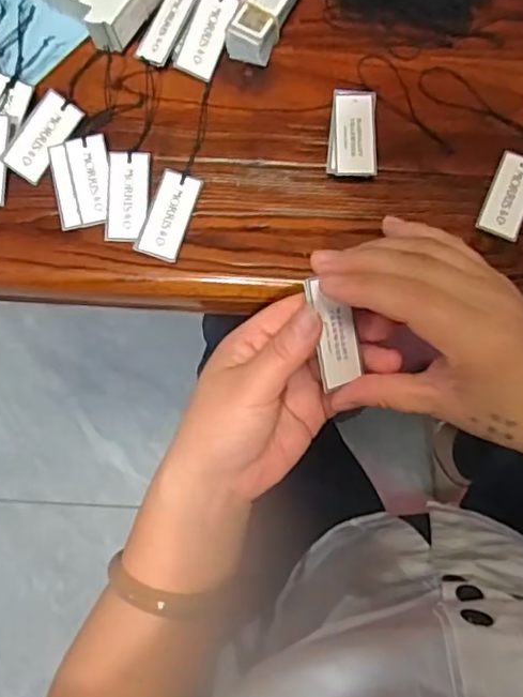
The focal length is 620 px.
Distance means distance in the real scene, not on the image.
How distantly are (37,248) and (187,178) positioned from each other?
10.5 centimetres

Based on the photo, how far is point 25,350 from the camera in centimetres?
112.1

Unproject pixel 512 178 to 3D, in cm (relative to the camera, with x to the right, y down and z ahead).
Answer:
(15.9, -10.8, 39.5)

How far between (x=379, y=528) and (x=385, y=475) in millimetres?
596

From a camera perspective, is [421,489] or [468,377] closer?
[468,377]

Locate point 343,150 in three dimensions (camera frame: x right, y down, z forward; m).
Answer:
(0.052, -0.125, 0.392)

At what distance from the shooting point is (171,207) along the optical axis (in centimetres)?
39.1

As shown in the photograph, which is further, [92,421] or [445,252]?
[92,421]

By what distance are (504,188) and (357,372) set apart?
6.69 inches

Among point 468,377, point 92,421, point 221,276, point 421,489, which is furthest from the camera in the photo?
point 92,421

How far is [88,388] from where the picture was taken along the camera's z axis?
1.14m

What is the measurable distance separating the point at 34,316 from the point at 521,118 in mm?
934

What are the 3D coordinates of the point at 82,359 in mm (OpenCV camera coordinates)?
(-328, 19, 1138)

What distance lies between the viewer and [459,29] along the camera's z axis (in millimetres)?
422

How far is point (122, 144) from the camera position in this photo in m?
0.40

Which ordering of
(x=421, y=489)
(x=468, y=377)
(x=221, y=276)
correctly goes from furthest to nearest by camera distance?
1. (x=421, y=489)
2. (x=221, y=276)
3. (x=468, y=377)

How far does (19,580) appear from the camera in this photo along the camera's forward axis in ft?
3.38

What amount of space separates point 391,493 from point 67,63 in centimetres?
83.9

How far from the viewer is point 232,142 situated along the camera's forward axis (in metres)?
0.41

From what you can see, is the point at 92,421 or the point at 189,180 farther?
the point at 92,421

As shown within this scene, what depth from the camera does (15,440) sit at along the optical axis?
108.8cm

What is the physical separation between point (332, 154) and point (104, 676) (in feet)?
1.07

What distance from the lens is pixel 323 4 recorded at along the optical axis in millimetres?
427
